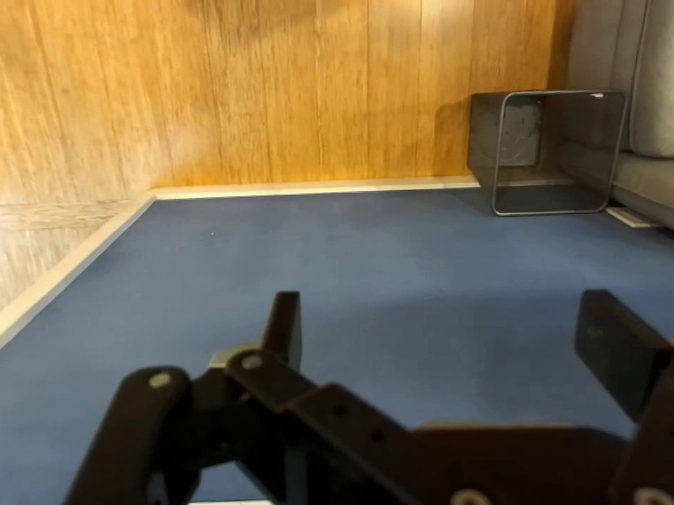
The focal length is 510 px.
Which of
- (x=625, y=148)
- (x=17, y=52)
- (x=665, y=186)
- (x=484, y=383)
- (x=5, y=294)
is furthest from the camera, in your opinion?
(x=5, y=294)

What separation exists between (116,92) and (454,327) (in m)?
1.107

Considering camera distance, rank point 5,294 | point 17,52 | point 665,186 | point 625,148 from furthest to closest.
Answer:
point 5,294 → point 17,52 → point 625,148 → point 665,186

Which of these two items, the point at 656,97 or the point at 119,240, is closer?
the point at 656,97

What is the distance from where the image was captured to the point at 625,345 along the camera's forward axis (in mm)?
133

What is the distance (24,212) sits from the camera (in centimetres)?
147.1

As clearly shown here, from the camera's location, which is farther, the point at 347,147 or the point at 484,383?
the point at 347,147

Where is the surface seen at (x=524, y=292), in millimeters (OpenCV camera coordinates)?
(289, 62, 791)

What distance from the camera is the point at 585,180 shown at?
3.816 ft

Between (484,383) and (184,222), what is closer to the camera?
(484,383)

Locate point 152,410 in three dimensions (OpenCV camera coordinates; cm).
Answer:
(-3.5, 3.0, 9.8)

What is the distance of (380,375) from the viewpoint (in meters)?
0.609

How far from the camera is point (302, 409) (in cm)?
9.2

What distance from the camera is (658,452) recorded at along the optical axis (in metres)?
0.079

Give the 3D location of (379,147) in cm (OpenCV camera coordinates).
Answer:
(11.6, -28.6, 140.3)

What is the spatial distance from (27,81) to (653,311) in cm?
148.1

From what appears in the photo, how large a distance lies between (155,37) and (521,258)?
40.59 inches

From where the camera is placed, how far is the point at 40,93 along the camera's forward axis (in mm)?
1348

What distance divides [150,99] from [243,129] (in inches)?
9.87

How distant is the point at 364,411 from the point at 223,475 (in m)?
0.432

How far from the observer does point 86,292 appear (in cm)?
87.5

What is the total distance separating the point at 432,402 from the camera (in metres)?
0.559

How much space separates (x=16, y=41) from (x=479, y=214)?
1214mm
